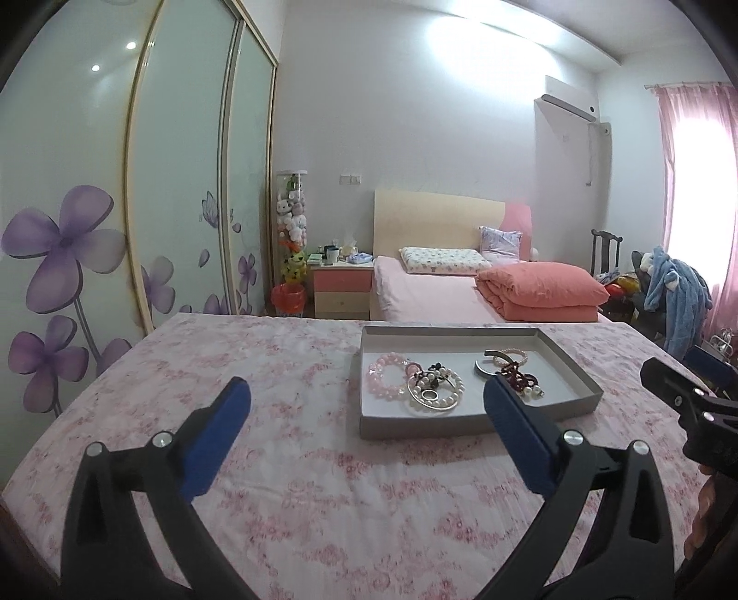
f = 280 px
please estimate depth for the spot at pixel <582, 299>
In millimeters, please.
1208 millimeters
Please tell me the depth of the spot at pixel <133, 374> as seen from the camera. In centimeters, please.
31.8 centimeters
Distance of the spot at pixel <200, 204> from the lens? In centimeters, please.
118.0 centimeters
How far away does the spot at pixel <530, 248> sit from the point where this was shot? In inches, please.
92.1 inches
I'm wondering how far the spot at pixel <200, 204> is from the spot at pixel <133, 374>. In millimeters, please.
1149 millimeters
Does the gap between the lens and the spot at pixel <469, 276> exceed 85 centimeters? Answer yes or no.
Yes
